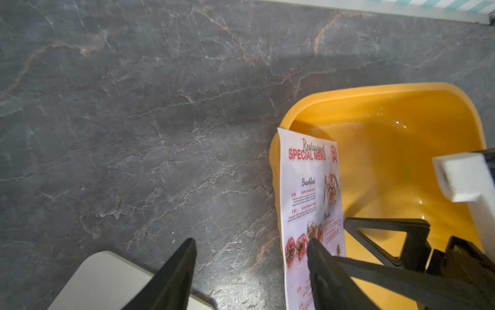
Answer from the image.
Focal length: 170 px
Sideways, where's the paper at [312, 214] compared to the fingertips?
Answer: right by 5.7 centimetres
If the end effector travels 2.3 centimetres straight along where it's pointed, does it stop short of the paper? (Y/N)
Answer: Y
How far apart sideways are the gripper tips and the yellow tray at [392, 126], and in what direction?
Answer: right by 20.9 centimetres
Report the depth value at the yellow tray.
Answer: approximately 25.2 centimetres
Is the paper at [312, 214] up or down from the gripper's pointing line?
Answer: down
